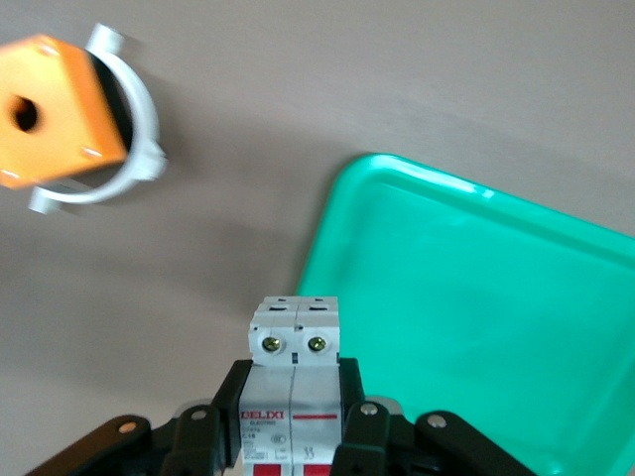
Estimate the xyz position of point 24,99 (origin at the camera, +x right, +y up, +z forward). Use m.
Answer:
(-0.189, 0.089, 0.243)

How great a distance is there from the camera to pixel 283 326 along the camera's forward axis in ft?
0.494

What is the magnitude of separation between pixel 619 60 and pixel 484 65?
0.099 m

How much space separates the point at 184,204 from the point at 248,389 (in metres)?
0.216

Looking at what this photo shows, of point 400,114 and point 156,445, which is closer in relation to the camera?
point 156,445

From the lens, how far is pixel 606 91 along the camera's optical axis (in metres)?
0.290

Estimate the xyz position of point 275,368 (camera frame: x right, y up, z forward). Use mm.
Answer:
(-17, -50, 149)

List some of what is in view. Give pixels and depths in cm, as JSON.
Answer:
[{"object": "breaker", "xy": [296, 392], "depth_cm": 13.7}, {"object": "tray", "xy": [476, 327], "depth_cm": 33.9}]

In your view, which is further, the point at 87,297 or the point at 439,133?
the point at 87,297

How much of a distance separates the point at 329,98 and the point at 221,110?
0.085m

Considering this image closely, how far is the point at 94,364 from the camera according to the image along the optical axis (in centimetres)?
35.7

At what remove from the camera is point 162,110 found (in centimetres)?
29.9

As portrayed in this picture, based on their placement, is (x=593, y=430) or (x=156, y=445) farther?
(x=593, y=430)

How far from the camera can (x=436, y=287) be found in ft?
1.085

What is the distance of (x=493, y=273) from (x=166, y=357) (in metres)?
0.303

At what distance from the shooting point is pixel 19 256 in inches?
13.05

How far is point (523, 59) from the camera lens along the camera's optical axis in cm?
28.5

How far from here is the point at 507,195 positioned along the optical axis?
0.945 feet
